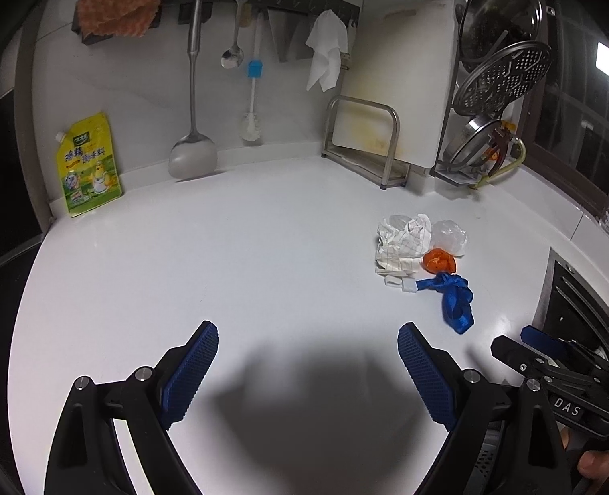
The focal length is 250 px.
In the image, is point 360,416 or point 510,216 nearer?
point 360,416

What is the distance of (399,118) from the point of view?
0.393m

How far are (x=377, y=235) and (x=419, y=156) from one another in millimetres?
195

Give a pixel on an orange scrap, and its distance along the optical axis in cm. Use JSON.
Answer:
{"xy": [439, 260], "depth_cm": 26.7}

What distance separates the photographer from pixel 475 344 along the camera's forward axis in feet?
0.638

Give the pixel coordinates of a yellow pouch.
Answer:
(90, 165)

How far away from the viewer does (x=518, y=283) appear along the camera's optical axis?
0.279m

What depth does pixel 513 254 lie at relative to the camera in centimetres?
34.4

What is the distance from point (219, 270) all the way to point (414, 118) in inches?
16.27

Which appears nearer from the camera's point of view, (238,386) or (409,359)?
(409,359)

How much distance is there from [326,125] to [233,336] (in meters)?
0.544

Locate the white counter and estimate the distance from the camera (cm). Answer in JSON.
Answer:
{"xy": [228, 249], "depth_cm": 28.2}

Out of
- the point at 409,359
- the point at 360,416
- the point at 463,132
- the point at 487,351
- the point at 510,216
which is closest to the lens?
the point at 409,359

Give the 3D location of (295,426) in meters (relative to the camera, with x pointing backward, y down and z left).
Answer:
(-0.137, 0.122, 0.007)

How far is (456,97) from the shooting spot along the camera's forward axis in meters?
0.355

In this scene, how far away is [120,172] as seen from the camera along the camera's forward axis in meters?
0.374

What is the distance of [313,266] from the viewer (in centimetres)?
27.2

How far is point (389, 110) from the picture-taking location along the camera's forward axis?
15.51 inches

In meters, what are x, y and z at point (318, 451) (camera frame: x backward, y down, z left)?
(-0.122, 0.135, -0.009)

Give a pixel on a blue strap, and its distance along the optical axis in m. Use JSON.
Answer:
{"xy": [455, 299], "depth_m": 0.221}

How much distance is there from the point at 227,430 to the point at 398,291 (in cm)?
21.4
